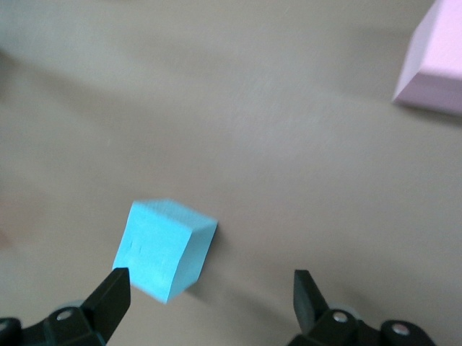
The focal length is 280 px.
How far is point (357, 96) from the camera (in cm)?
24.8
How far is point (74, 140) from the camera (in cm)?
33.4
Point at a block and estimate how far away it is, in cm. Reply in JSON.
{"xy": [167, 237], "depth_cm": 22.8}
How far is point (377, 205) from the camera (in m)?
0.238
